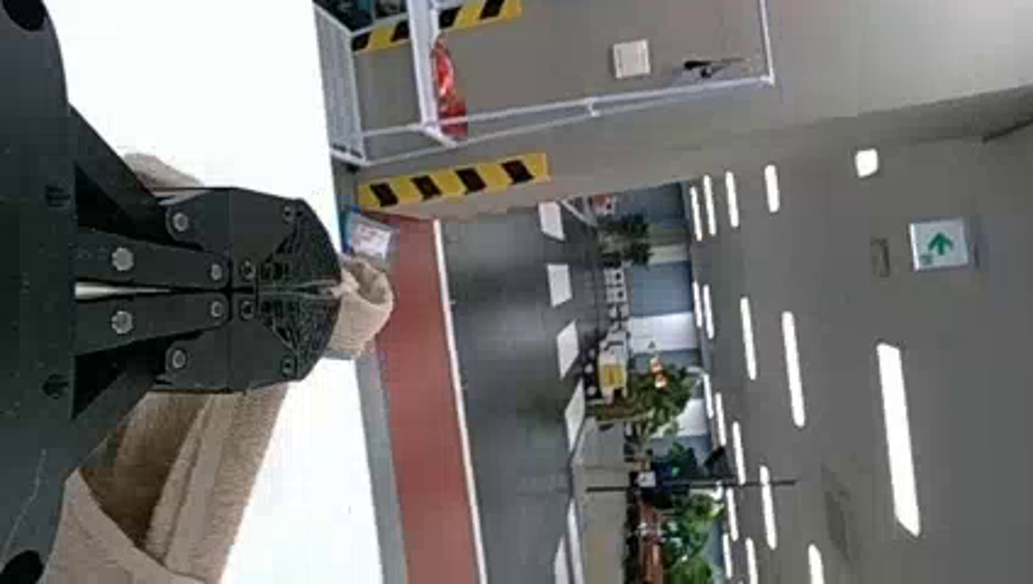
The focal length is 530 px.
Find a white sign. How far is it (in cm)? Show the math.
Location: (936, 237)
Edge pixels: (937, 223), (942, 266)
Apparent size = √((942 - 937)² + (266 - 223)²) = 43 px
True size ≈ 21.0 cm
Distance = focal length × true size / apparent size = 530 × 21.0 / 43 = 258.8 cm
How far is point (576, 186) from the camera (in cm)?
236.2
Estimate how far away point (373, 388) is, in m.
2.160
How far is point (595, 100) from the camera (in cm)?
166.0
